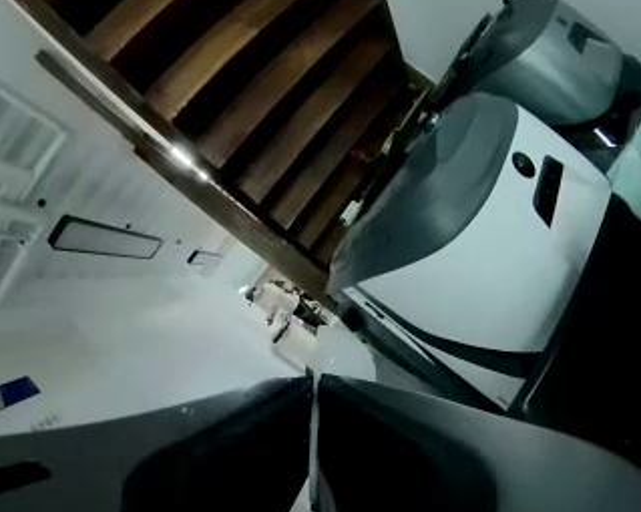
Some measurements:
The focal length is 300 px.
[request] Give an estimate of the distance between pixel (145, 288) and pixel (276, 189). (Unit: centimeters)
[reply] 253
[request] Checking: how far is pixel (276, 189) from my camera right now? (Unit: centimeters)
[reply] 149
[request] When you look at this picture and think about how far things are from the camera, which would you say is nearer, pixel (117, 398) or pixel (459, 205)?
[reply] pixel (459, 205)
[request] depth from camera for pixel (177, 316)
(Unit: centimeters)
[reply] 321
